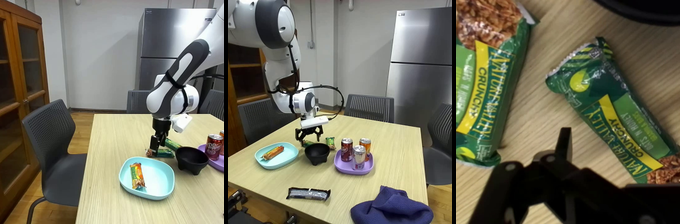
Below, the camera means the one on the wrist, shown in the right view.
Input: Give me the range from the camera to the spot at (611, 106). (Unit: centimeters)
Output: About 15.0 centimeters
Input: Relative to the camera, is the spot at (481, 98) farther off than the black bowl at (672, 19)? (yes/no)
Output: Yes
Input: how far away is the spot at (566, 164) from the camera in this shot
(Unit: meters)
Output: About 0.112 meters
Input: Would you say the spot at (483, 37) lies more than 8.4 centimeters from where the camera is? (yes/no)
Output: Yes
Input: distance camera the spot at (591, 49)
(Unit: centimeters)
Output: About 14.8 centimeters
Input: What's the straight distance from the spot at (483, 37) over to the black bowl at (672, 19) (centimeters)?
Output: About 11.1 centimeters
